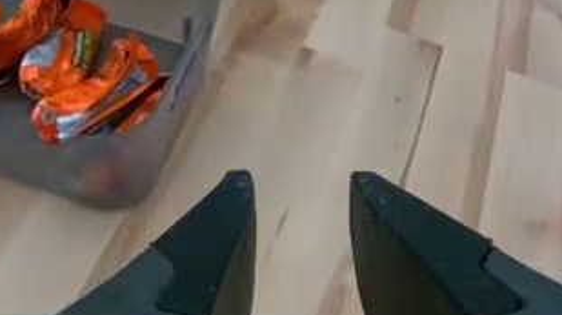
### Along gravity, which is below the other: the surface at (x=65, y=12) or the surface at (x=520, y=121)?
surface at (x=520, y=121)

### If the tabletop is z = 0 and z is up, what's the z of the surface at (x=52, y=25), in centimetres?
2.5

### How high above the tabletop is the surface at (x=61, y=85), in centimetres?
1.7

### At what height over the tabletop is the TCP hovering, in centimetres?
18.8

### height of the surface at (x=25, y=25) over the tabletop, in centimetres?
3.4

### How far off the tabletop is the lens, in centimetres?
28.5

